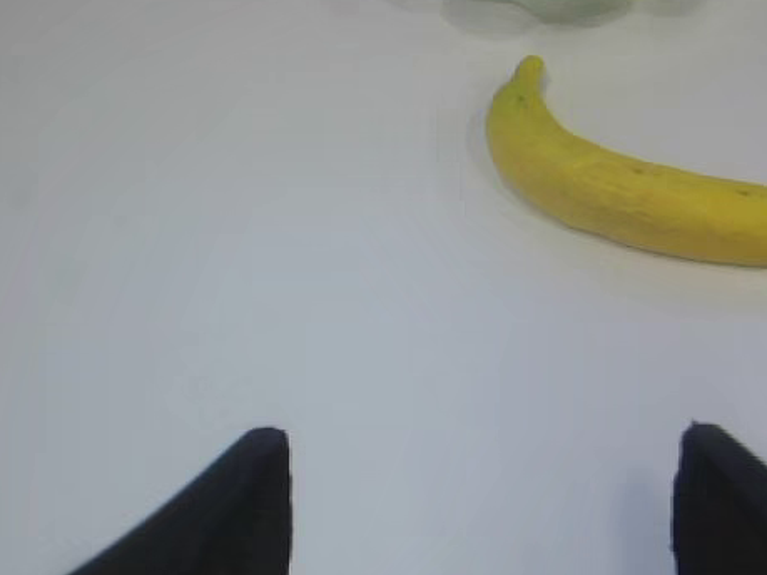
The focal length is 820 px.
jaw tip to the yellow banana distance (inches) = 11.4
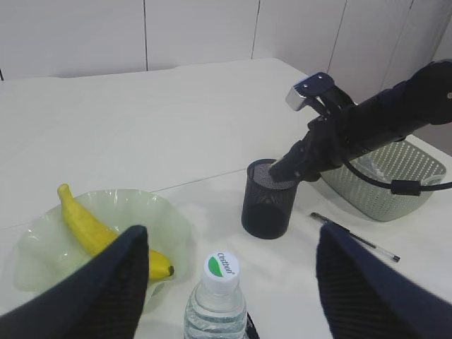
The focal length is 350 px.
jaw tip to the bottle cap at [220, 271] distance (inches) = 7.0
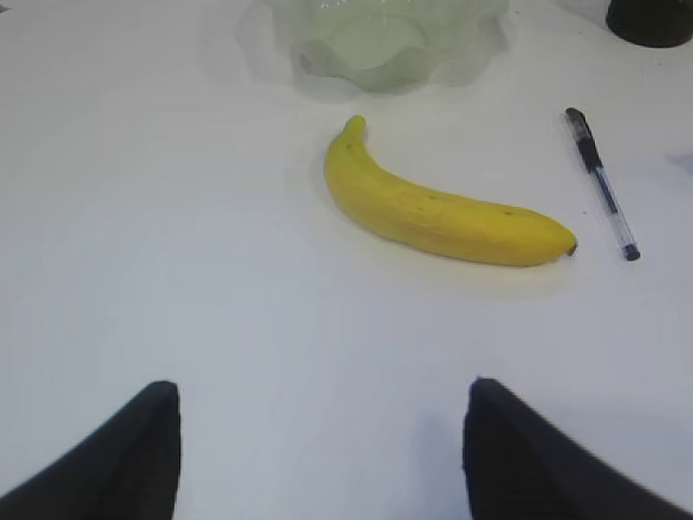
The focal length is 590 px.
jaw tip to the banana at [441, 209] distance (inches) = 11.4
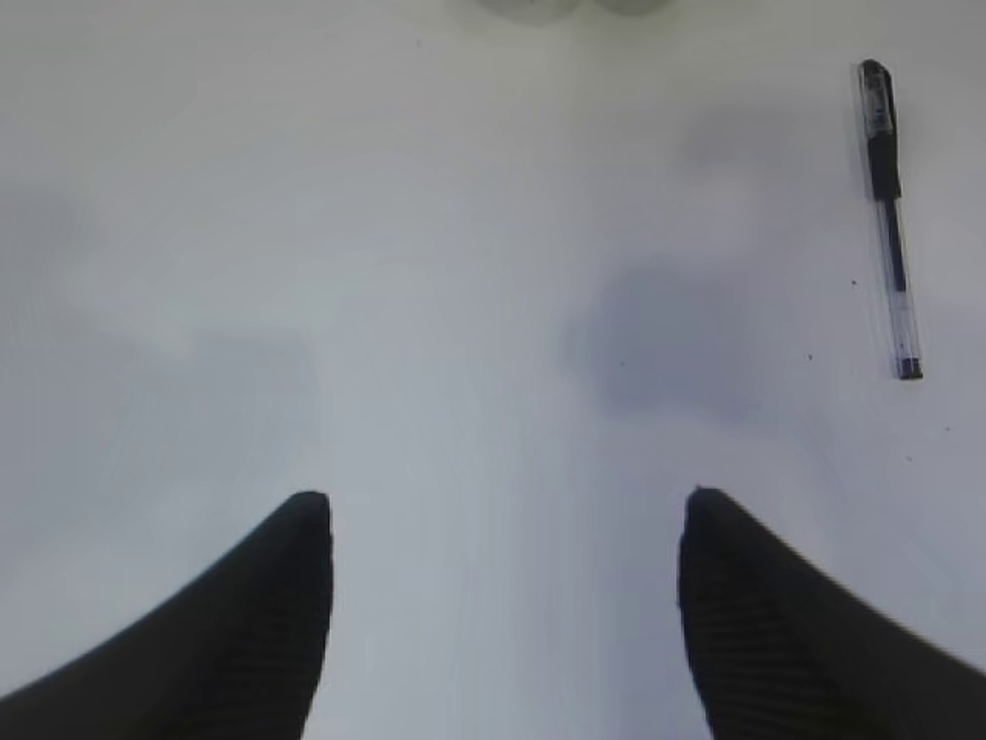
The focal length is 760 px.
jaw tip to the pen distance (inches) = 12.0
